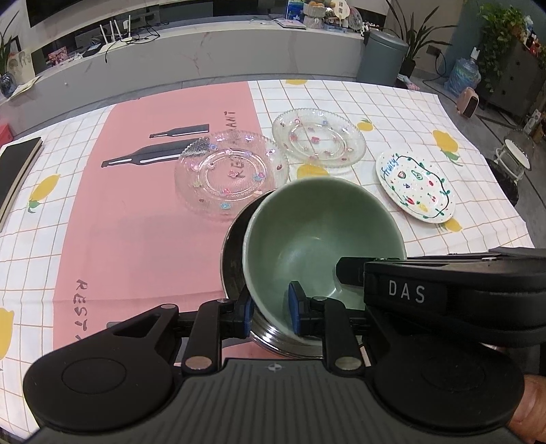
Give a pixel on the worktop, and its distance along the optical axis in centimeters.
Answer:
[102, 245], 26.2 centimeters

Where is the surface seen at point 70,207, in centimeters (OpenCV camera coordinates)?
(-30.0, -2.9, 28.6)

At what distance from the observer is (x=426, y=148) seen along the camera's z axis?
42.5 cm

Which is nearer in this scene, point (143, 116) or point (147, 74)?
point (143, 116)

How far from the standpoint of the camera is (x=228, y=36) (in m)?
1.100

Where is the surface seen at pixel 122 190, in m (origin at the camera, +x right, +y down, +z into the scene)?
(-0.211, -0.051, 0.307)

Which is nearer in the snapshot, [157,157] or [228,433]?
[228,433]

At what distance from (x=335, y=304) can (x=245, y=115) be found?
1.291ft

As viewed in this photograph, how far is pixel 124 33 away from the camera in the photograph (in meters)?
0.993

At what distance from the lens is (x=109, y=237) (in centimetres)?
26.9

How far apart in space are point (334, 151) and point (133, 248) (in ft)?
1.005

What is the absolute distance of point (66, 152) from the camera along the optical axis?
0.346 metres

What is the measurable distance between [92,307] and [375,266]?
0.282 m

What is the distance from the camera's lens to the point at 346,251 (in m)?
0.175

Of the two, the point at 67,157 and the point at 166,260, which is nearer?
the point at 166,260

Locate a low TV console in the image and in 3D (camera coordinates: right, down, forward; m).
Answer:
[204, 47], at (-0.388, -0.991, 1.124)

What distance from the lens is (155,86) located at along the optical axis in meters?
1.232

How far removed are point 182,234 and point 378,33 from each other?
1573mm

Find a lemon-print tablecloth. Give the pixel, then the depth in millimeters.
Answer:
[393, 112], 481 millimeters

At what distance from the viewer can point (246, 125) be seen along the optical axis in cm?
39.7
